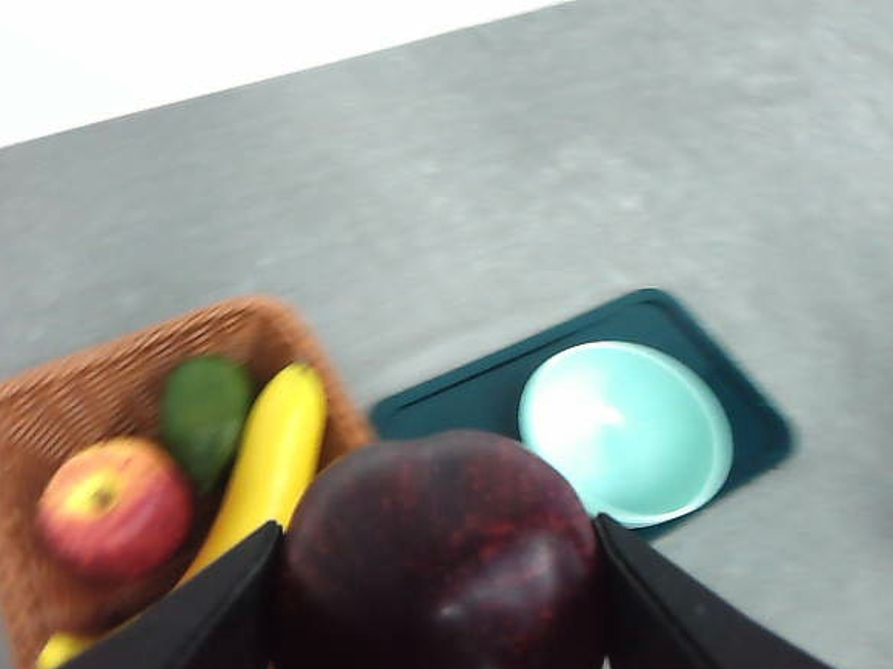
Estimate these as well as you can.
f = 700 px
[request] How wide should I open the fingers to get around the green fruit at x=206, y=412? Reply in plain English.
[reply] Something like 4.7 centimetres.
[request] Measure the green fruit at x=206, y=412 for me, longest side. Reply in plain English.
[reply] 6.9 centimetres, roughly.
[request] Between the plum at x=443, y=585 and the basket at x=29, y=446, what's closest to the camera? Reply in plain English.
[reply] The plum is closer.
[request] I want to know how far the green fruit at x=206, y=412 is from the camera. Reply in plain English.
[reply] It's 39.1 centimetres away.
